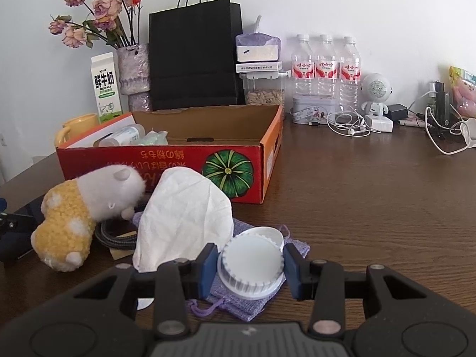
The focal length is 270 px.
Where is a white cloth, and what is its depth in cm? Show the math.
Pixel: (187, 213)
Edges: (138, 226), (229, 199)
Span in the image = sqrt((229 - 138)^2 + (226 - 199)^2) = 95 px
Actual span ≈ 8.3 cm
Distance = focal length * actual span / span in the image = 270 * 8.3 / 95 = 23.6 cm
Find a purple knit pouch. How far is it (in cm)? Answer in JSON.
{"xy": [221, 297], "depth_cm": 17.8}
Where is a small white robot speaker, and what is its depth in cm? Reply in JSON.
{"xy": [377, 88], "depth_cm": 59.6}
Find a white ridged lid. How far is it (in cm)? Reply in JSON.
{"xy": [250, 262], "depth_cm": 12.9}
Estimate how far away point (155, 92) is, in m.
0.686
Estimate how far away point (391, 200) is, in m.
0.297
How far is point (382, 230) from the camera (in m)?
0.248
